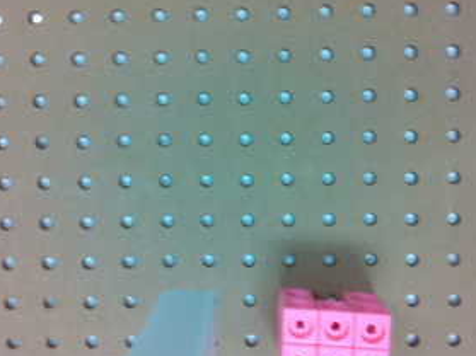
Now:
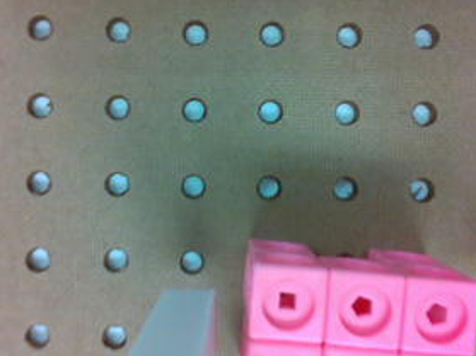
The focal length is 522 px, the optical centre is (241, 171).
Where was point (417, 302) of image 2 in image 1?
[361, 324]
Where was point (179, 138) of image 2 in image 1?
[241, 236]
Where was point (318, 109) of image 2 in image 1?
[313, 218]
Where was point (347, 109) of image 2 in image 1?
[329, 217]
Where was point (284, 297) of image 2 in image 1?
[298, 322]
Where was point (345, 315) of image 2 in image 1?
[327, 331]
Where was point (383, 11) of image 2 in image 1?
[346, 165]
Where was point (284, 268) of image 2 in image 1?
[298, 309]
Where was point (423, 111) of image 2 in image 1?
[370, 216]
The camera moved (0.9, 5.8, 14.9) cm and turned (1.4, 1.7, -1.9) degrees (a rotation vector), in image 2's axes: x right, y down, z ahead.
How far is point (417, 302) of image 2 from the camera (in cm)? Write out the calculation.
Same point in image 1: (361, 324)
Lens distortion: small
Corrected for the turn = (361, 324) rotated by (-1.4, -1.7, 1.9) degrees = (340, 341)
Shift in x = 340 - 417 = -77 px
Pixels from centre = 340 - 241 = 99 px
Depth = (focal length * move right - pixels from centre * move ahead) / shift = (522 * 0.9 - 99 * 14.9) / (-77) = (469.8 - 1475.1) / (-77) = -1005.3 / (-77) = 13.1 cm
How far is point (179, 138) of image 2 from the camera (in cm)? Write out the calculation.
Same point in image 1: (241, 236)
Lens distortion: small
Corrected for the turn = (241, 236) rotated by (-1.4, -1.7, 1.9) degrees = (223, 249)
Shift in y = 249 - 138 = 111 px
Pixels from centre = 249 - 171 = 78 px
Depth = (focal length * move down - pixels from centre * move ahead) / shift = (522 * 5.8 - 78 * 14.9) / 111 = (3027.6 - 1162.2) / 111 = 1865.4 / 111 = 16.8 cm
